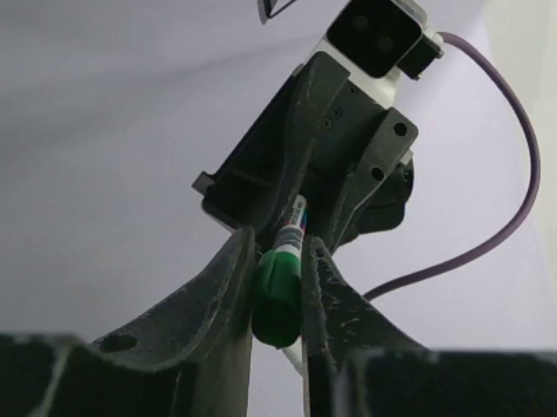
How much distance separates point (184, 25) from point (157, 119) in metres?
0.153

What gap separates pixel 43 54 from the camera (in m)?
0.783

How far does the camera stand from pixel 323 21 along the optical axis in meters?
0.856

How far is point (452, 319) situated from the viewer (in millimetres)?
900

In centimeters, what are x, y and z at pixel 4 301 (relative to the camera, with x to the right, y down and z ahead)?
(-36.9, 12.5, 75.1)

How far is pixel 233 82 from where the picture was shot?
2.705 ft

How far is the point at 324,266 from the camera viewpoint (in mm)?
116

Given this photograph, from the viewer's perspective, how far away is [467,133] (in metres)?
0.925

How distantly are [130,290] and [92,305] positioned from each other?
55mm

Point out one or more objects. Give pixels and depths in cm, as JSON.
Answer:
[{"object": "green cap", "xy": [275, 290], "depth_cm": 12.9}]

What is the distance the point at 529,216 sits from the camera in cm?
95.4

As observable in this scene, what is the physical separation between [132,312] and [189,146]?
0.250 m

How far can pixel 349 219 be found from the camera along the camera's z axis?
0.752ft

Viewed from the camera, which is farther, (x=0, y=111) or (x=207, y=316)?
(x=0, y=111)

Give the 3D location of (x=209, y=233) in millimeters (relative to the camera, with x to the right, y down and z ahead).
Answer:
(-100, 36, 803)

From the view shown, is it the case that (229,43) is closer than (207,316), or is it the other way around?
(207,316)

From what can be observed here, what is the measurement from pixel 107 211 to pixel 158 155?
0.351 ft

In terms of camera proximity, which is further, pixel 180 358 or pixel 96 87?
pixel 96 87
